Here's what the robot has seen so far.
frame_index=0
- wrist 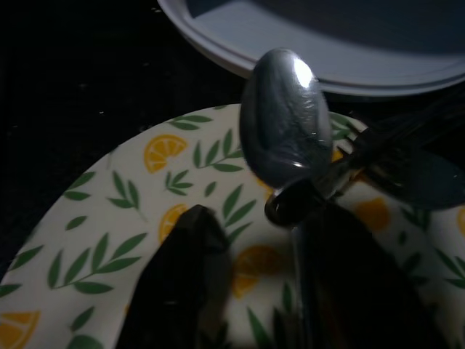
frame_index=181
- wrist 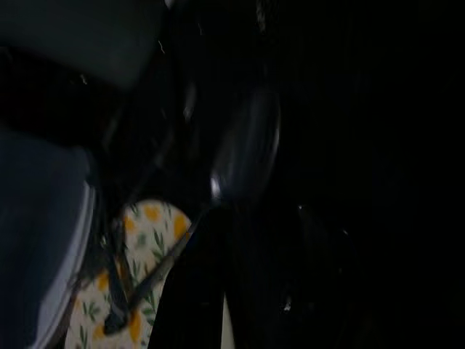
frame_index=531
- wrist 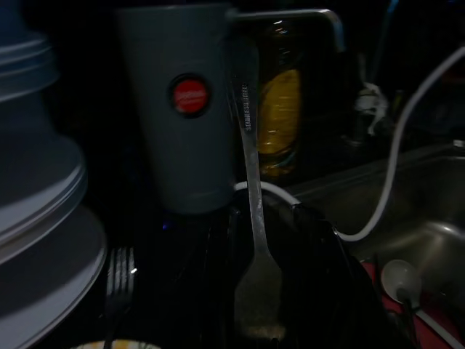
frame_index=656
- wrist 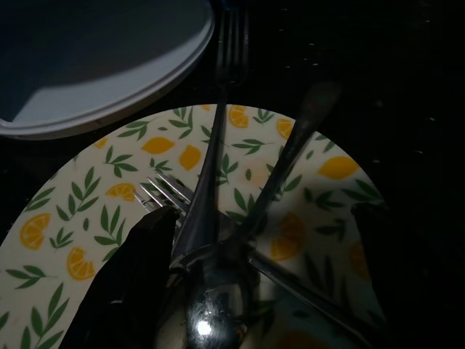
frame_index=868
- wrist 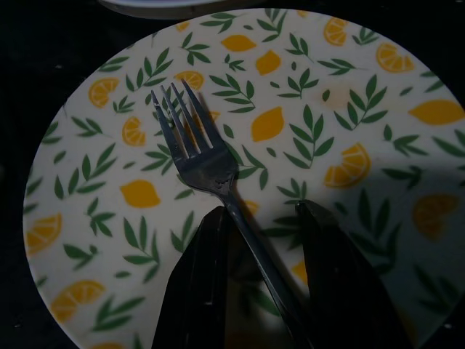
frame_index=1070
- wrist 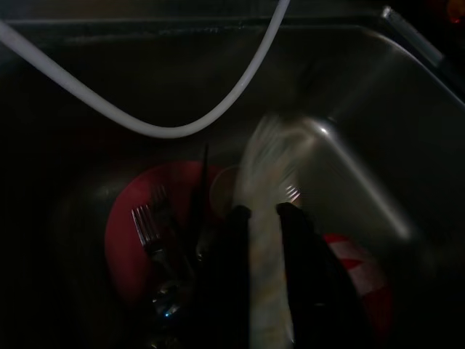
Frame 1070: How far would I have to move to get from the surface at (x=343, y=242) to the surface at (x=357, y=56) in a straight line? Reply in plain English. The segment joining the surface at (x=343, y=242) and the surface at (x=357, y=56) has a length of 25.0 cm.
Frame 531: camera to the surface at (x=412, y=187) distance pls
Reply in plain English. The surface at (x=412, y=187) is at a depth of 59.6 cm.
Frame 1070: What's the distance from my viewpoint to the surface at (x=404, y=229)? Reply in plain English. The surface at (x=404, y=229) is at a depth of 45.3 cm.
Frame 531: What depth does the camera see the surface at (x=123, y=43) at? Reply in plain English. The camera sees the surface at (x=123, y=43) at a depth of 29.2 cm.
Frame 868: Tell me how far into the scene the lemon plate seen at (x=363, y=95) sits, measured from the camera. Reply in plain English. From the lens, the lemon plate seen at (x=363, y=95) is about 13.8 cm away.
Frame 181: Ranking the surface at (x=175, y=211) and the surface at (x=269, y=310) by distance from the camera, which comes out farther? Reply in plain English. As for the surface at (x=175, y=211) and the surface at (x=269, y=310), the farther away is the surface at (x=175, y=211).
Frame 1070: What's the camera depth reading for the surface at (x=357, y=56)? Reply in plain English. The distance between the lens and the surface at (x=357, y=56) is 40.2 cm.
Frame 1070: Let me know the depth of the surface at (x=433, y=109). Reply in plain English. The distance between the lens and the surface at (x=433, y=109) is 39.0 cm.
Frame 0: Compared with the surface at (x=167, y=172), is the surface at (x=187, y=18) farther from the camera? yes
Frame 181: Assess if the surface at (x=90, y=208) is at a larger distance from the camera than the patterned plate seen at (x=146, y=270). yes
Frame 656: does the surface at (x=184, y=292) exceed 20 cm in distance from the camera no
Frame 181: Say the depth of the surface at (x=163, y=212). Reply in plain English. The camera is separated from the surface at (x=163, y=212) by 21.1 cm.
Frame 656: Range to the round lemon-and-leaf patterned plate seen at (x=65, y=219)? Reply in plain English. Looking through the camera, the round lemon-and-leaf patterned plate seen at (x=65, y=219) is about 16.0 cm away.
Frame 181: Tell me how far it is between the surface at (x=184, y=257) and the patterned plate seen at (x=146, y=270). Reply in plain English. The direct distance between the surface at (x=184, y=257) and the patterned plate seen at (x=146, y=270) works out to 14.0 cm.
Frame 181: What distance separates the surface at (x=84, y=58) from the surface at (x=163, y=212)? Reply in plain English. From the surface at (x=84, y=58) to the surface at (x=163, y=212) it is 19.4 cm.
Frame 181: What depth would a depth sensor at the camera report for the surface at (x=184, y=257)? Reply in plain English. The depth of the surface at (x=184, y=257) is 7.9 cm.
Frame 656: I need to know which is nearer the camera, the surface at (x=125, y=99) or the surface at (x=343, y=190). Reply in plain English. Out of the surface at (x=125, y=99) and the surface at (x=343, y=190), closest to the camera is the surface at (x=343, y=190).
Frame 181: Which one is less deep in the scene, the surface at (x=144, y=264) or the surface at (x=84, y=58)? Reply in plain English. Checking the surface at (x=144, y=264) against the surface at (x=84, y=58), the one with less depth is the surface at (x=144, y=264).
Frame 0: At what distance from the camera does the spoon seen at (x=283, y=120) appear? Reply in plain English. Measured from the camera, the spoon seen at (x=283, y=120) is 10.7 cm away.
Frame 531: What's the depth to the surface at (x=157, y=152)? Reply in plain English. Relative to the camera, the surface at (x=157, y=152) sits at a depth of 34.7 cm.
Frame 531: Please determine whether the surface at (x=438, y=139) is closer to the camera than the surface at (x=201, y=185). no
